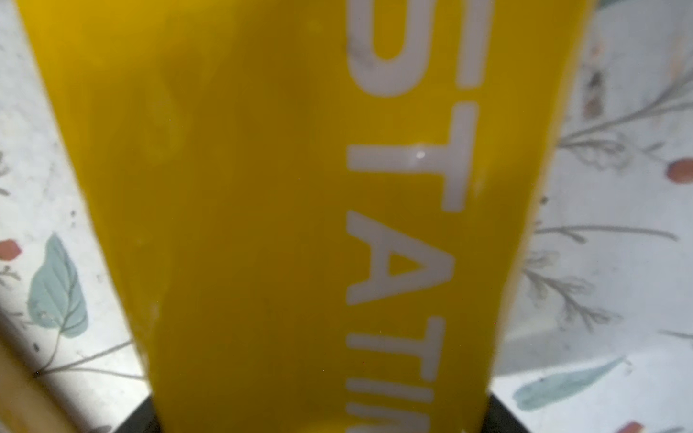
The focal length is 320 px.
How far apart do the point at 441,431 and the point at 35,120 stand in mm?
106

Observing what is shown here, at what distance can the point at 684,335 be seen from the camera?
95 mm

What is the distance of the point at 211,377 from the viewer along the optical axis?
0.061 m

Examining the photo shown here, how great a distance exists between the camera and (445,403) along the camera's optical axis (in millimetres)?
68

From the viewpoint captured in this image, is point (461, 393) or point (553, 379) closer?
point (461, 393)

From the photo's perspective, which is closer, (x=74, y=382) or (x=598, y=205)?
(x=598, y=205)

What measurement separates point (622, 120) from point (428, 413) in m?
0.068

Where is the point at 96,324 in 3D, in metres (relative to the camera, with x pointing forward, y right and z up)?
(0.089, -0.072, -0.029)

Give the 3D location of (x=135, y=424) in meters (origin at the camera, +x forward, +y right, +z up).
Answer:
(0.066, -0.044, -0.040)

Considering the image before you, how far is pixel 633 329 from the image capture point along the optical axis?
94mm

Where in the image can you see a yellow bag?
[278, 164]

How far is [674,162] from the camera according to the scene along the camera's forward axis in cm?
7.3

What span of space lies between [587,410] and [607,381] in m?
0.013

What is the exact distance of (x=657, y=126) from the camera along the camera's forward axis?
6.9 centimetres

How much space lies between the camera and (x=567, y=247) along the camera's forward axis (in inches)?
3.20

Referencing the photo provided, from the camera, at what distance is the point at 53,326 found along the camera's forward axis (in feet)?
0.293
